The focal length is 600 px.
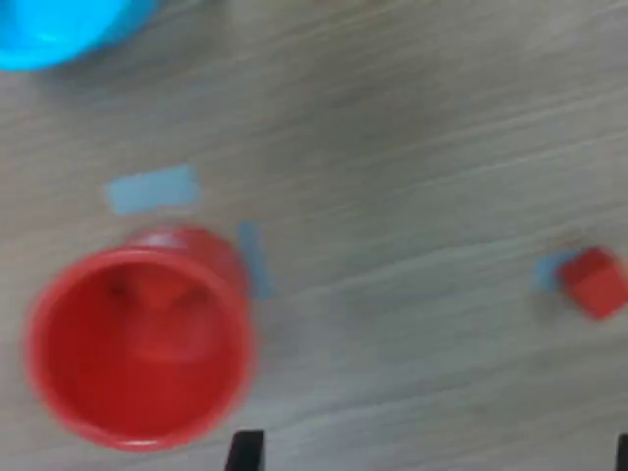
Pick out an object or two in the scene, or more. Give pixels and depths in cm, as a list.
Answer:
- red cup [138, 339]: 32.4 cm
- red cube [596, 281]: 30.0 cm

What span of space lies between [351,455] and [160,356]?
0.127 m

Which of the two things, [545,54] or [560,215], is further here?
[560,215]

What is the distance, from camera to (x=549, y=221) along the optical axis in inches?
12.45

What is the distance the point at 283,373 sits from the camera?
1.111 ft

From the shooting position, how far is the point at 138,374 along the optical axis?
314 mm

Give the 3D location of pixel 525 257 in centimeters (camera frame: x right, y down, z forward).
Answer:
(11.3, 1.1, 32.2)

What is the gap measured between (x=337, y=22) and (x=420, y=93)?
0.053 meters

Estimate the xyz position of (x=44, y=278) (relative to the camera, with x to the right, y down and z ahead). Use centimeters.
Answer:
(-14.2, 2.2, 32.0)

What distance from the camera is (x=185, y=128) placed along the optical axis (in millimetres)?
298

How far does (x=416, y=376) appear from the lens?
0.341 metres

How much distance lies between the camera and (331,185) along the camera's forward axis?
0.308 m

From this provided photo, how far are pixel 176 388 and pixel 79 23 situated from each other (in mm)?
179

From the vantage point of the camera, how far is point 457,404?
13.66 inches

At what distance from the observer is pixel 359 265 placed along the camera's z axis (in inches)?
12.65

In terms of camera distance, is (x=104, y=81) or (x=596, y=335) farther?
(x=596, y=335)

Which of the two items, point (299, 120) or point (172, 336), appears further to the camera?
point (172, 336)
